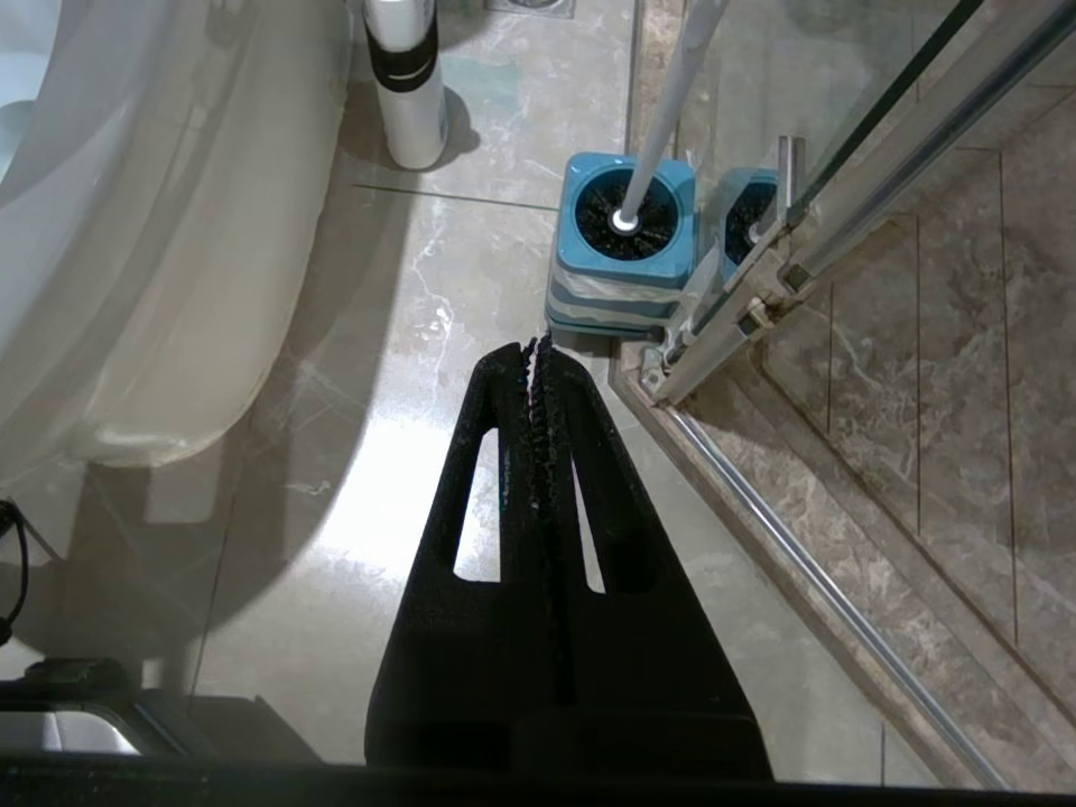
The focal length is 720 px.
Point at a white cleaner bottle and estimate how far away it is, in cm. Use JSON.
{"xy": [405, 99], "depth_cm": 61.3}
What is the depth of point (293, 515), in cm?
65.3
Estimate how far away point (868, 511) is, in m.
0.595
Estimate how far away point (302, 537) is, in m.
0.649
